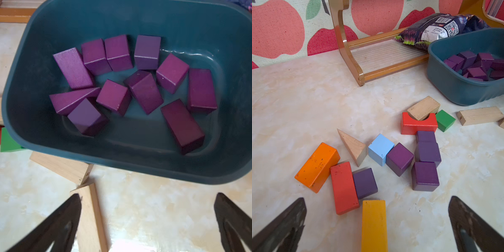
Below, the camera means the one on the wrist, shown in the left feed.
What distance lies between the teal storage bin @ (140,169) and the tips of the gripper? Answer: approximately 26 mm
